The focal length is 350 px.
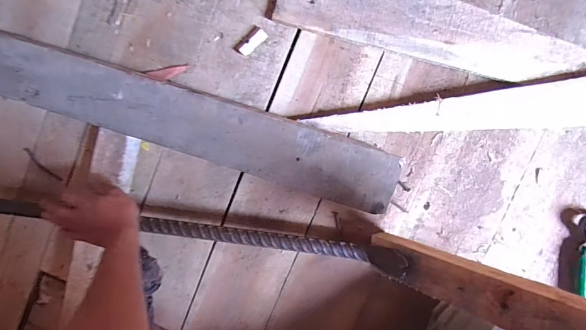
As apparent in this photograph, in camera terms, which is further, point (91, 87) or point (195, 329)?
point (195, 329)

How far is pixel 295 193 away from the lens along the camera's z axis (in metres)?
0.57

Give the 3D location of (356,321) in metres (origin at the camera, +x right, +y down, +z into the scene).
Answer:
(0.104, 0.258, 0.577)

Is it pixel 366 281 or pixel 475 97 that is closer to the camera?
pixel 475 97

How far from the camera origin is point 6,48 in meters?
0.52

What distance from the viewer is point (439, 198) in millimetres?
549

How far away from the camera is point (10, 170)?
59.8 cm

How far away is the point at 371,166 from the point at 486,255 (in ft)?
0.77

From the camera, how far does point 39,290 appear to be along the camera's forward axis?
610 millimetres

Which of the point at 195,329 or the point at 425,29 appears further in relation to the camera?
the point at 195,329

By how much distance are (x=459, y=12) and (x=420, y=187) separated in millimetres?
264

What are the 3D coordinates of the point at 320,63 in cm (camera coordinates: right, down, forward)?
(4.3, -16.0, 55.8)

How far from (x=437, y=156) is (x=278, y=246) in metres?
0.28

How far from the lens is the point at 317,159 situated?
0.51 metres

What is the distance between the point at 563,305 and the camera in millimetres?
346

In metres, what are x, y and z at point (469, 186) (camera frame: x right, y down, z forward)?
(0.270, 0.033, 0.545)

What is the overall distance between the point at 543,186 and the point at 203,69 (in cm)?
55.2

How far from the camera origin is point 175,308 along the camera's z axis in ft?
1.93

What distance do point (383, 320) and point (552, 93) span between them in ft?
1.40

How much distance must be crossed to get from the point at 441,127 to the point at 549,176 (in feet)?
0.58

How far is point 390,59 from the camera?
1.801 ft
